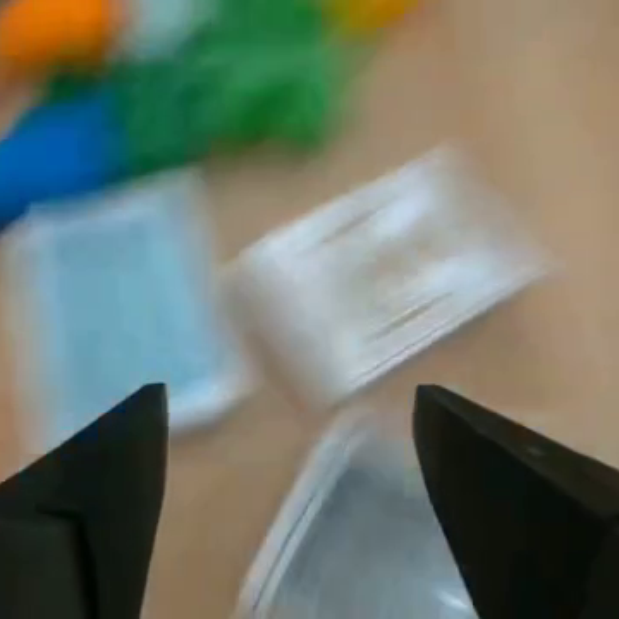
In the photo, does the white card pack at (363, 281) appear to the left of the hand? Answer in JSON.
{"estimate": false}
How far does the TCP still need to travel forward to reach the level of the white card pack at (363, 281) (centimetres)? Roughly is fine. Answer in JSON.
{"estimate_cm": 11}
